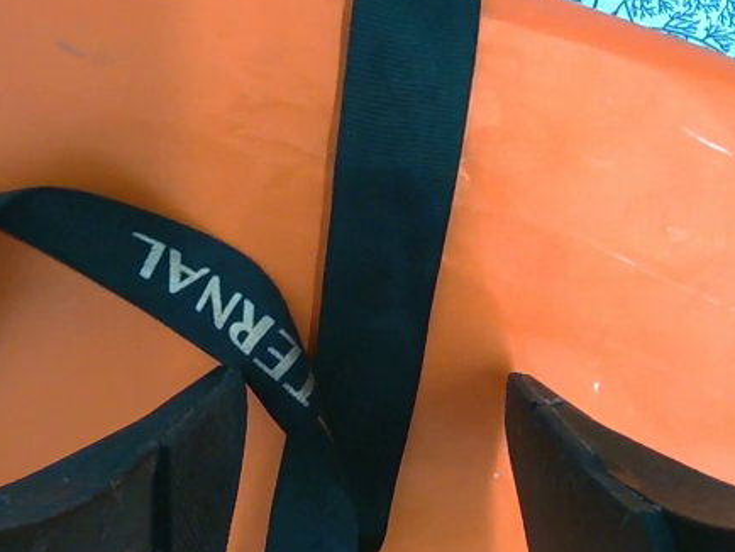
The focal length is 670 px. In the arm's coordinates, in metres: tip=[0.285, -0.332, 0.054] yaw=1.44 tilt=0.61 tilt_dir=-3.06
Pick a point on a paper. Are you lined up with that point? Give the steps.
Paper: at (679, 234)
Going straight down, the gripper lands at: (373, 383)
Error right in the image: about 0.065 m
Error up in the image: about 0.033 m
Image right, in the arm's axes = (cos(yaw), sin(yaw)) = (cos(1.44), sin(1.44)) = (0.130, 0.991)
Image up, in the arm's axes = (-sin(yaw), cos(yaw)) = (-0.991, 0.130)
Move = error right * image right + error up * image up = 0.065 * (0.130, 0.991) + 0.033 * (-0.991, 0.130) = (-0.024, 0.069) m
Target = tip + move = (0.285, -0.332) + (-0.024, 0.069) = (0.261, -0.263) m
Distance to move = sqrt((-0.024)^2 + 0.069^2) = 0.073 m
Lined up (within 0.02 m)? 0.073 >= 0.02, so no
